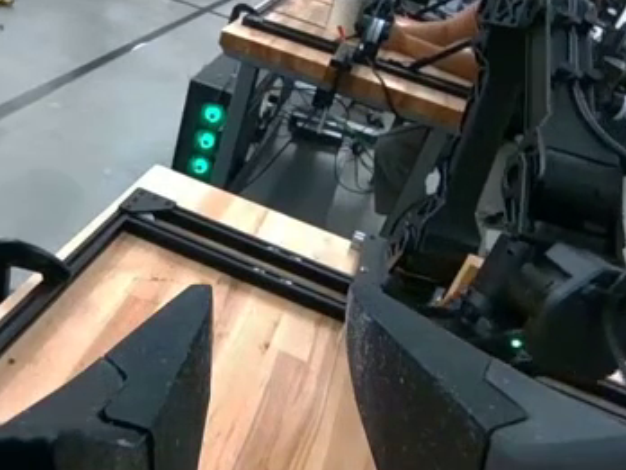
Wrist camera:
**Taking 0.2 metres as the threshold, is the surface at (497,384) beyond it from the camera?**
No

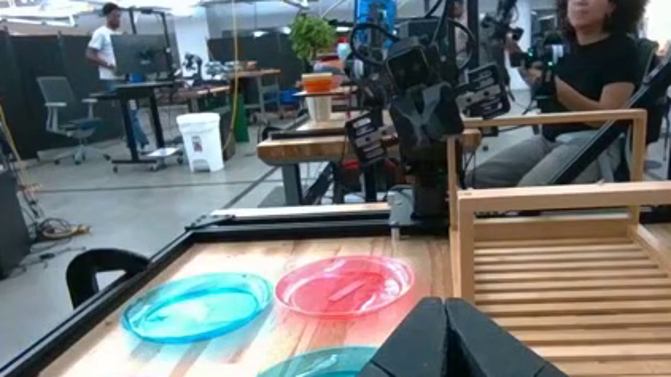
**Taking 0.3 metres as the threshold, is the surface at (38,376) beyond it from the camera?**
Yes

